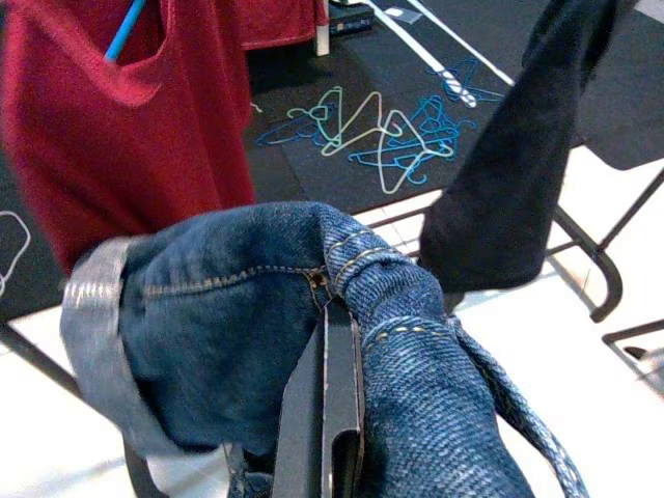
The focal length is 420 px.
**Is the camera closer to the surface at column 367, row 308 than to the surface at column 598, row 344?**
yes

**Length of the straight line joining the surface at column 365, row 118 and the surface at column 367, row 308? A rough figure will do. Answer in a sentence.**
The surface at column 365, row 118 and the surface at column 367, row 308 are 1334mm apart.

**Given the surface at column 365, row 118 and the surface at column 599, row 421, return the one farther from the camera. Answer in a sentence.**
Seen from the camera, of the surface at column 365, row 118 and the surface at column 599, row 421 the further one is the surface at column 365, row 118.

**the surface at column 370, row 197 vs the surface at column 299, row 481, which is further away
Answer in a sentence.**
Of the surface at column 370, row 197 and the surface at column 299, row 481, the one sitting further away is the surface at column 370, row 197.

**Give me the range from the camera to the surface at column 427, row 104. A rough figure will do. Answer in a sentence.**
The surface at column 427, row 104 appears at a camera distance of 1405mm.

